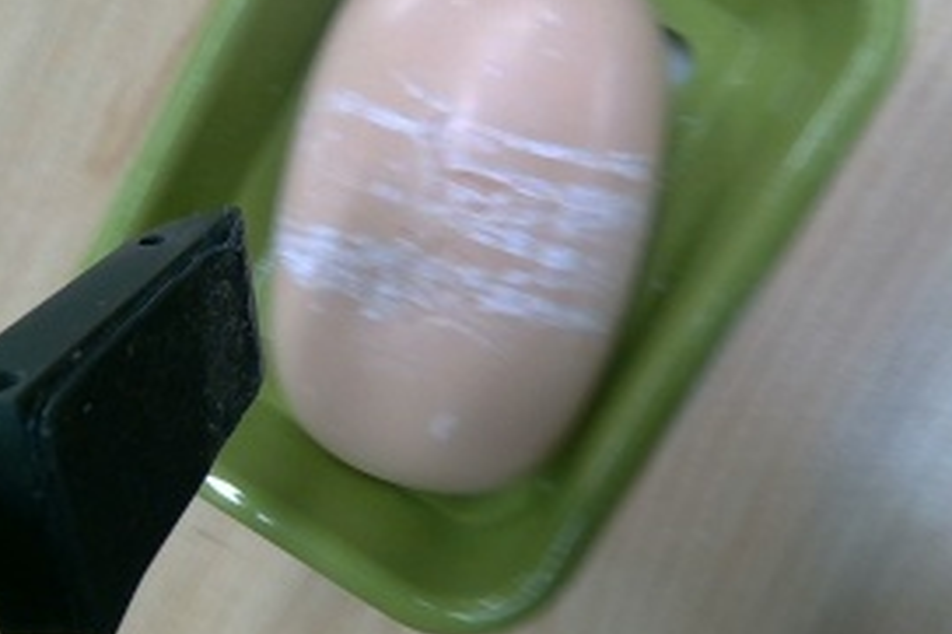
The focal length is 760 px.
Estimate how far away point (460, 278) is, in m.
0.11
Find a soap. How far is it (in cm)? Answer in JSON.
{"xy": [463, 211], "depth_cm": 11.2}
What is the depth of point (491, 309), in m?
0.11
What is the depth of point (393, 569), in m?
0.12
